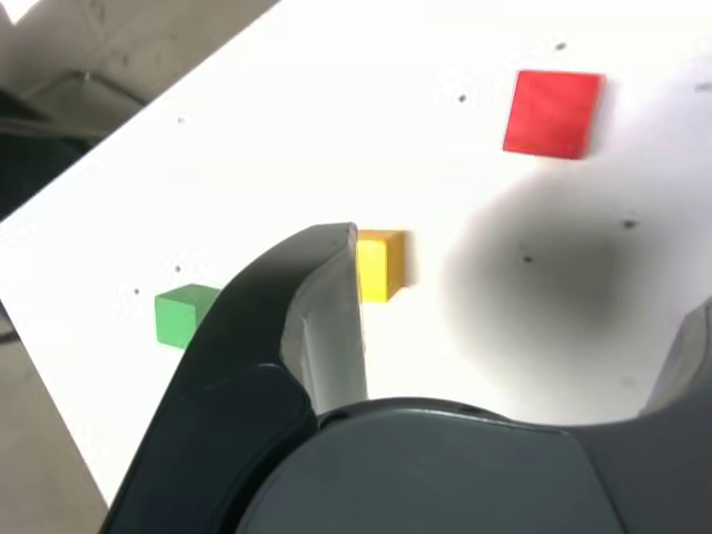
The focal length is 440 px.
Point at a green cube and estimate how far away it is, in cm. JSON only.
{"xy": [181, 308], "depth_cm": 33.0}
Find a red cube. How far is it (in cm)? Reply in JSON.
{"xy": [552, 114], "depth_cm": 21.2}
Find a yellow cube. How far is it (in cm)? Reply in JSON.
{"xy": [382, 247], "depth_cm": 26.4}
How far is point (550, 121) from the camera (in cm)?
21.3
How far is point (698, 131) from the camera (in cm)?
22.4
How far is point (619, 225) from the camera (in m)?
0.25
